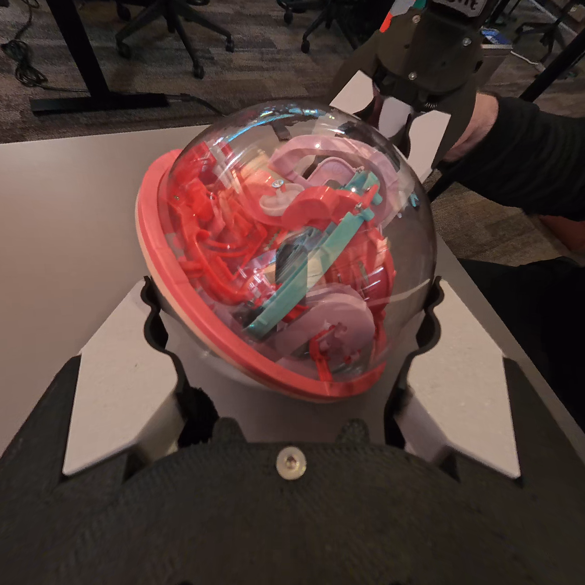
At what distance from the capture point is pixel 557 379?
32.7 cm

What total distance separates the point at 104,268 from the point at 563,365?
54.2 centimetres

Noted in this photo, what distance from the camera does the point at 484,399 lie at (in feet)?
0.213

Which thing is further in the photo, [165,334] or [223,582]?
[165,334]

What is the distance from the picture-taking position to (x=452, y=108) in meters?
0.182

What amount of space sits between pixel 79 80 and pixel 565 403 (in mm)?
2083

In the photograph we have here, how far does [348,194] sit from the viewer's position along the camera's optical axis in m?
0.100

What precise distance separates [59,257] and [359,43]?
272.5 centimetres

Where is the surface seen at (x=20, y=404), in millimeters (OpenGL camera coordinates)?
(-190, -78, -171)

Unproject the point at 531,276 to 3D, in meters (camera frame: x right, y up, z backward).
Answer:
(0.400, 0.026, -0.411)

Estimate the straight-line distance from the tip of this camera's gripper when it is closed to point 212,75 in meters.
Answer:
1.915

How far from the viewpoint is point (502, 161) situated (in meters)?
0.283

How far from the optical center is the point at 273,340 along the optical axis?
0.301 feet

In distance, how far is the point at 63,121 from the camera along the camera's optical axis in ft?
3.672

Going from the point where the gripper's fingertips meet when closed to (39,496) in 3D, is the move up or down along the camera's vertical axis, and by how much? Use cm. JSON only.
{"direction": "down", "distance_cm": 5.5}

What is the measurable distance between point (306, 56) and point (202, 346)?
2.422 m

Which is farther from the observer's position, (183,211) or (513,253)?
(513,253)

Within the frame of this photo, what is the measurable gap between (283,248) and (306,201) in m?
0.020

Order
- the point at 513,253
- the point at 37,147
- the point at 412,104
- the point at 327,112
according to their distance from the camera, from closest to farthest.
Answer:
the point at 327,112, the point at 412,104, the point at 37,147, the point at 513,253

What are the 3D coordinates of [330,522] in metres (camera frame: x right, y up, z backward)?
(0.006, -0.039, -0.042)

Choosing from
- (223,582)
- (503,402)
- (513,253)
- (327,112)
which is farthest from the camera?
(513,253)

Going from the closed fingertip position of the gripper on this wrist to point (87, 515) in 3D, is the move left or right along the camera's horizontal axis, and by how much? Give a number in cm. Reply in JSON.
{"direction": "left", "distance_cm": 3.8}

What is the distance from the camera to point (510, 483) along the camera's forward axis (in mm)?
50

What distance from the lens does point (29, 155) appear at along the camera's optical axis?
0.802 ft

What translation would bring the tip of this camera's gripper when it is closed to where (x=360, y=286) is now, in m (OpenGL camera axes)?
(0.027, -0.013, 0.054)

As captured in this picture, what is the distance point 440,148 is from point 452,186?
175.0 centimetres
